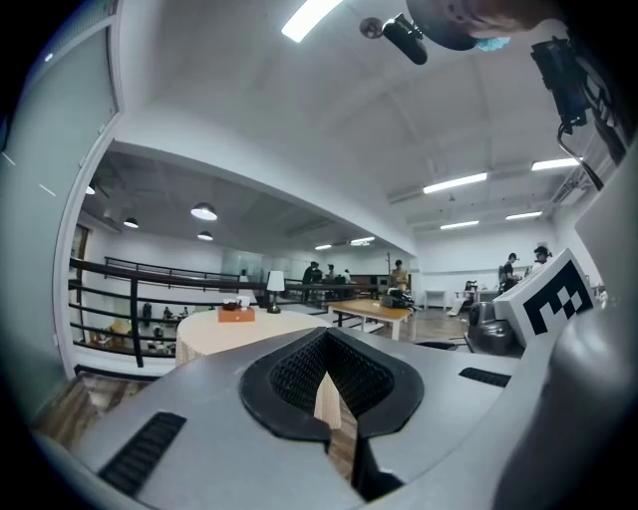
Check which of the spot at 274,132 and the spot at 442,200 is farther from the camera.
It would be the spot at 442,200.

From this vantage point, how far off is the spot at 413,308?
It's 5.0 feet away.

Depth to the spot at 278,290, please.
Approximately 4.0 feet.

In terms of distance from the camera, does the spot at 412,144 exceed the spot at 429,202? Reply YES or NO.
NO

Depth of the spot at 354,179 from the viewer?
The spot at 354,179 sits about 9.6 feet away.

